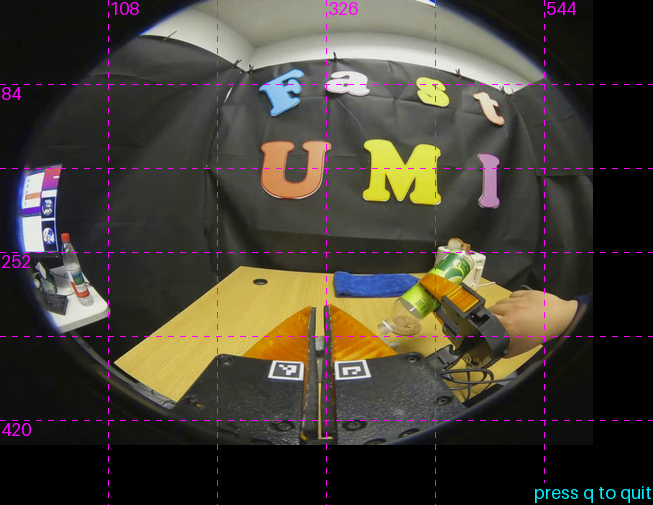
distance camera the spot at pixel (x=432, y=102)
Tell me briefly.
Estimated at 64.9 centimetres.
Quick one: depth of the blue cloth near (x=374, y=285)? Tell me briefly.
Approximately 62.1 centimetres.
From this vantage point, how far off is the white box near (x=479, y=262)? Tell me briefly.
43.0 centimetres or so.
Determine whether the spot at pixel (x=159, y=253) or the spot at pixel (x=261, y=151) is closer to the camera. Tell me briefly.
It's the spot at pixel (x=159, y=253).
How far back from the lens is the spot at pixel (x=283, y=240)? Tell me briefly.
It's roughly 82.5 centimetres from the lens.
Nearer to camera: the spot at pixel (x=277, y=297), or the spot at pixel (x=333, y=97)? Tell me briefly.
The spot at pixel (x=277, y=297), by the look of it.
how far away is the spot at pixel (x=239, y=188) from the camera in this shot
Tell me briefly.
Approximately 86.0 centimetres.
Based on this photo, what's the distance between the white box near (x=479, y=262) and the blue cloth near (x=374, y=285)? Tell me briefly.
Around 39.6 centimetres, point to point.
